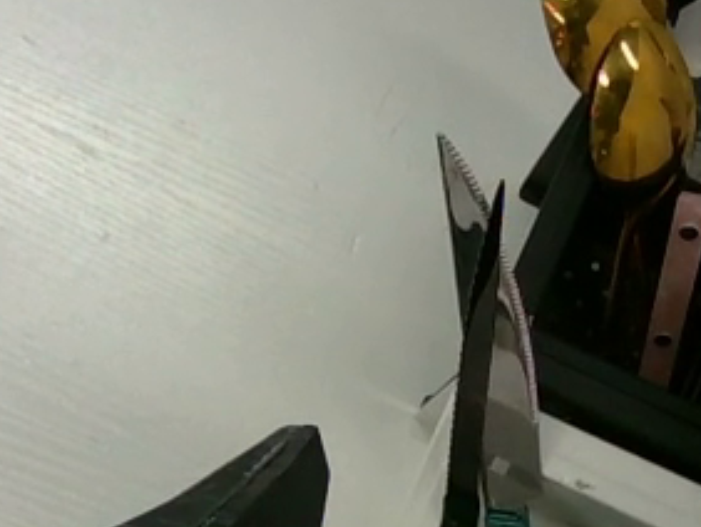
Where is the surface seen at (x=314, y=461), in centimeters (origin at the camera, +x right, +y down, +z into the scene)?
(-0.5, 3.0, 14.9)

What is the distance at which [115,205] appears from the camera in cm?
40.8

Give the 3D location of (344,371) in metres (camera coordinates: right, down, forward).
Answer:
(-0.002, 0.043, 0.396)

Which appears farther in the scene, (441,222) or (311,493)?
(441,222)

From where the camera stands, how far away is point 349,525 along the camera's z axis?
38.2 cm

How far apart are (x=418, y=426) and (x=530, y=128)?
0.139 metres

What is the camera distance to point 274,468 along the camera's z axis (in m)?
0.125

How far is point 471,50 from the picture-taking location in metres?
0.433

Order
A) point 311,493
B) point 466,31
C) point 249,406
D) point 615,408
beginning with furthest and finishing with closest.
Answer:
point 466,31 > point 249,406 > point 615,408 > point 311,493

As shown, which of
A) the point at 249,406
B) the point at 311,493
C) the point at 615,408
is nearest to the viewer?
the point at 311,493

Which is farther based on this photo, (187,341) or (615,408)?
(187,341)

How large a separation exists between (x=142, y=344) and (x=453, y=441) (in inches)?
7.29

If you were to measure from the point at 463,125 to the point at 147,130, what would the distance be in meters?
0.130

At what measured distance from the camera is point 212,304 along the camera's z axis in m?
0.400

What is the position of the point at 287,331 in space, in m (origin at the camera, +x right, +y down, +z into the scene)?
(-0.024, 0.028, 0.399)

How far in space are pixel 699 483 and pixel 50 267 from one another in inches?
10.21

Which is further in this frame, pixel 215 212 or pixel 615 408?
pixel 215 212

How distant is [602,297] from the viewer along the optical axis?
1.023 feet

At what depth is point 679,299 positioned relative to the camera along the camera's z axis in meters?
0.305

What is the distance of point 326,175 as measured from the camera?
0.416 m

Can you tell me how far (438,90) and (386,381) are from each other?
0.128 meters

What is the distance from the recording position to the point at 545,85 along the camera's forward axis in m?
0.431
